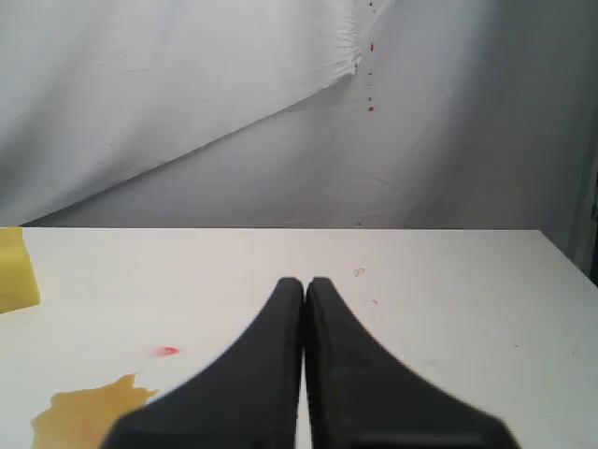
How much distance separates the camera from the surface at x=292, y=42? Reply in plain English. The depth of the surface at x=292, y=42 is 78.2 centimeters.
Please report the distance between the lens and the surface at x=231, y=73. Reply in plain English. The surface at x=231, y=73 lies at roughly 80.3 centimeters from the camera.
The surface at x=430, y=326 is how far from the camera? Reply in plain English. The surface at x=430, y=326 is at a depth of 48.2 centimeters.
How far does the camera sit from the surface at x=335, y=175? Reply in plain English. From the viewpoint of this photo, the surface at x=335, y=175 is 88.0 centimeters away.
